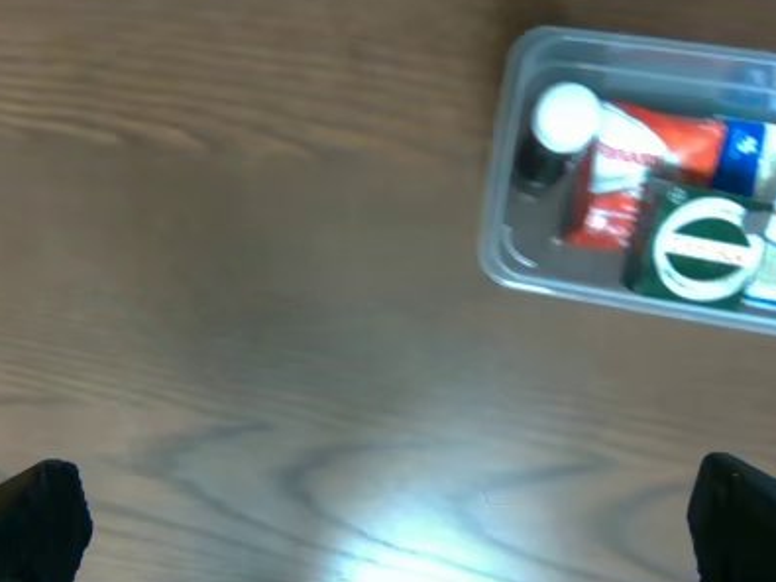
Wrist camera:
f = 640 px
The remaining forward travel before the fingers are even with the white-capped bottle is 0.233m.
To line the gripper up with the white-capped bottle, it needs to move 0.088m right.
